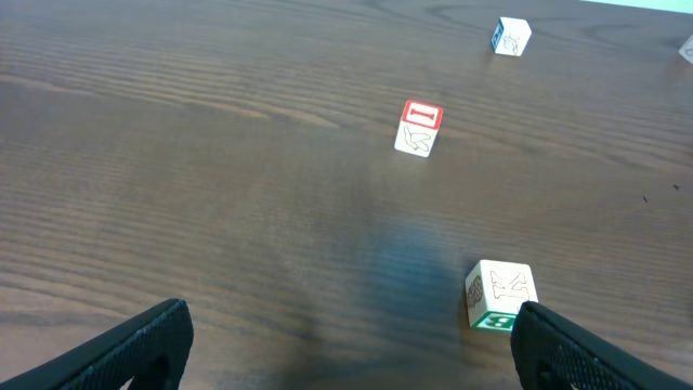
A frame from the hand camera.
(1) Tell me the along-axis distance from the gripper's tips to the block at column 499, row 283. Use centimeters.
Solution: 8.4 centimeters
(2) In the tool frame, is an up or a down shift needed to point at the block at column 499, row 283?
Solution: down
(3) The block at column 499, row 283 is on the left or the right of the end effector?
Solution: right
